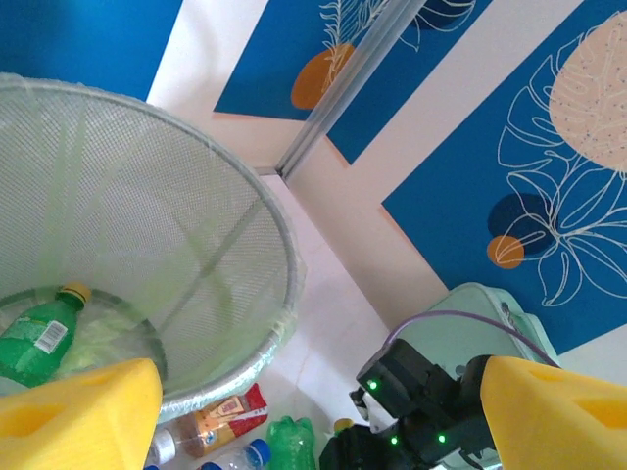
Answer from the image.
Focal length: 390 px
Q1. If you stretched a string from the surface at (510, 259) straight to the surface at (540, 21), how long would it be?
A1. 39.0 cm

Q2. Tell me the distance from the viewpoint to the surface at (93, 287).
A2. 46.2 cm

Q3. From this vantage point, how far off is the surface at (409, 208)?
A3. 78.8 cm

